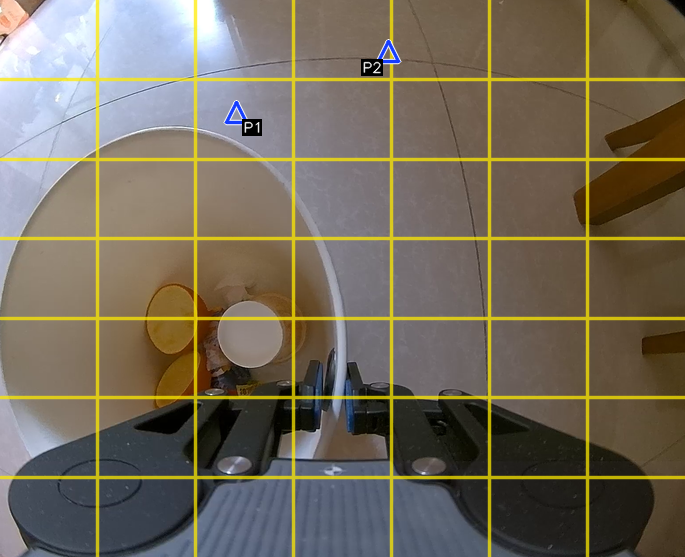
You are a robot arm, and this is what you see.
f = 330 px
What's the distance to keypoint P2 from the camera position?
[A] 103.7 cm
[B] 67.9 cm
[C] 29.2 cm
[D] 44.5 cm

D

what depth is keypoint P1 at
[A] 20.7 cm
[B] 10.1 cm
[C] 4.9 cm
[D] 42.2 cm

D

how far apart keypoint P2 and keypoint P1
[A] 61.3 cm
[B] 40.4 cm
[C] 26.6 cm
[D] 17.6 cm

C

